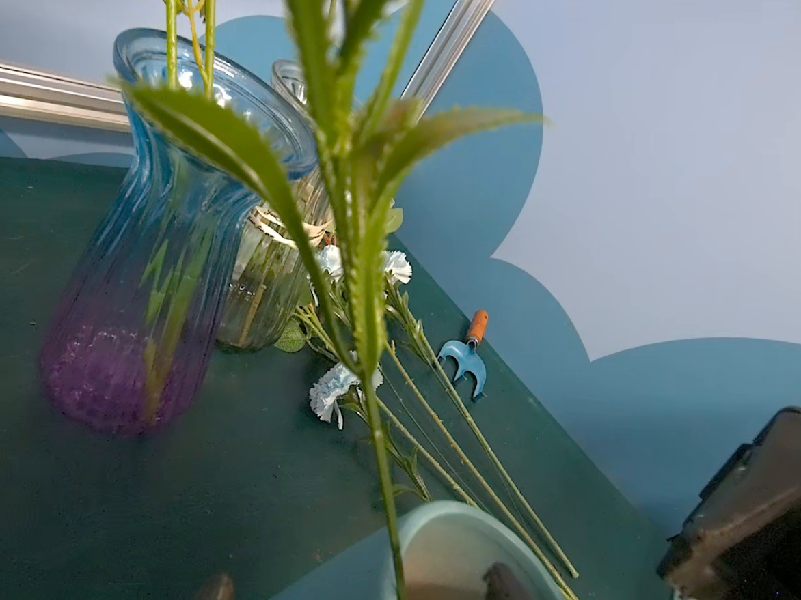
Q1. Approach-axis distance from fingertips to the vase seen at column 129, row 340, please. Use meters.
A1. Looks like 0.166 meters.

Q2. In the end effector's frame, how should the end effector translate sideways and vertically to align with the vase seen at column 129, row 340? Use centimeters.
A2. The gripper should go 13.2 centimeters to the left and 4.6 centimeters down.

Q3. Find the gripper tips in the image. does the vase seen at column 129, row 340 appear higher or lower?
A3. In the image, the vase seen at column 129, row 340 appears higher than the gripper tips.

